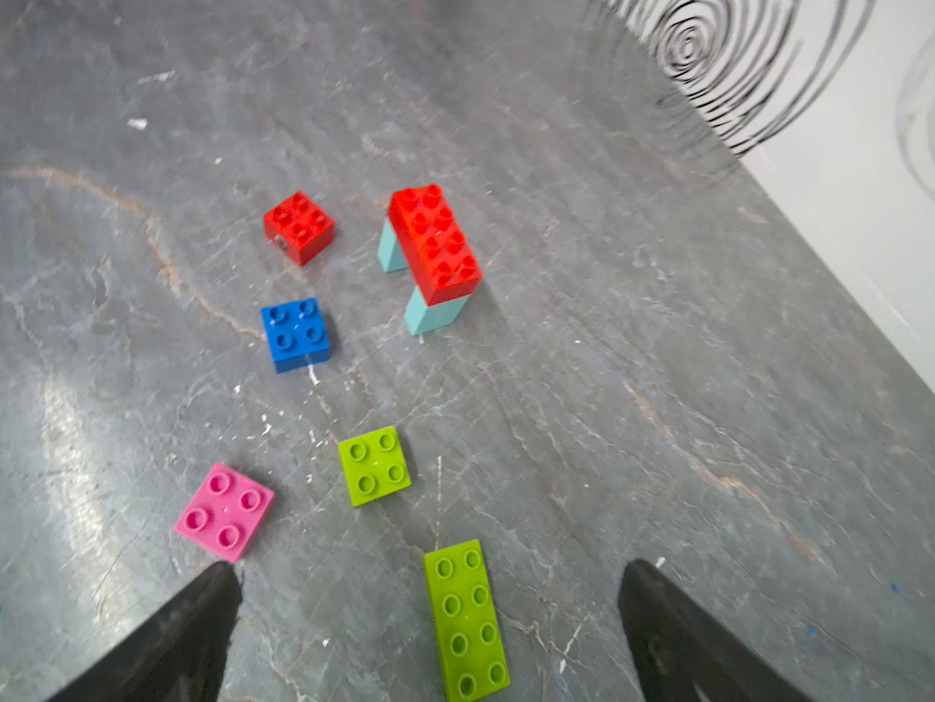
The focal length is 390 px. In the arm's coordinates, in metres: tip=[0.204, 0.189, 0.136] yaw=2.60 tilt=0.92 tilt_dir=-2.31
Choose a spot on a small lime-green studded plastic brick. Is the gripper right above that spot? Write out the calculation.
Small lime-green studded plastic brick: at (472, 659)
Where the gripper would land: (374, 556)
Error right in the picture ≈ 0.050 m
Error up in the picture ≈ -0.043 m
Picture right, in the arm's axes = (cos(yaw), sin(yaw)) = (cos(2.60), sin(2.60)) = (-0.857, 0.516)
Picture up, in the arm's axes = (-sin(yaw), cos(yaw)) = (-0.516, -0.857)
Move = error right * picture right + error up * picture up = 0.050 * (-0.857, 0.516) + (-0.043) * (-0.516, -0.857) = (-0.021, 0.063) m
Goal = tip + move = (0.204, 0.189) + (-0.021, 0.063) = (0.183, 0.252) m
Length of the move = sqrt((-0.021)^2 + 0.063^2) = 0.066 m
Lined up (within 0.02 m)? 0.066 >= 0.02, so no
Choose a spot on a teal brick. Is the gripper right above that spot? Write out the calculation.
Teal brick: at (426, 318)
Where the gripper would land: (374, 556)
Error right in the picture ≈ 0.021 m
Error up in the picture ≈ 0.125 m
Picture right, in the arm's axes = (cos(yaw), sin(yaw)) = (cos(2.60), sin(2.60)) = (-0.857, 0.516)
Picture up, in the arm's axes = (-sin(yaw), cos(yaw)) = (-0.516, -0.857)
Move = error right * picture right + error up * picture up = 0.021 * (-0.857, 0.516) + 0.125 * (-0.516, -0.857) = (-0.082, -0.096) m
Goal = tip + move = (0.204, 0.189) + (-0.082, -0.096) = (0.122, 0.093) m
Length of the move = sqrt((-0.082)^2 + (-0.096)^2) = 0.126 m
Lined up (within 0.02 m)? 0.126 >= 0.02, so no
